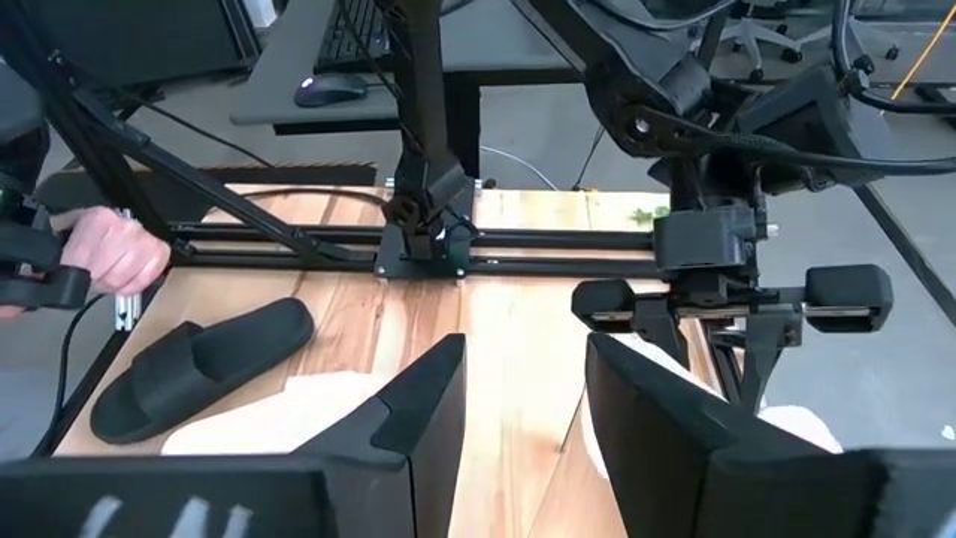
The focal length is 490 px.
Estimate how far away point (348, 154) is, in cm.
229.7
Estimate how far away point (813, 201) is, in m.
2.052
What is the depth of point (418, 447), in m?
0.061
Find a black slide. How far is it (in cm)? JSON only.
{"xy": [200, 360], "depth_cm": 52.9}
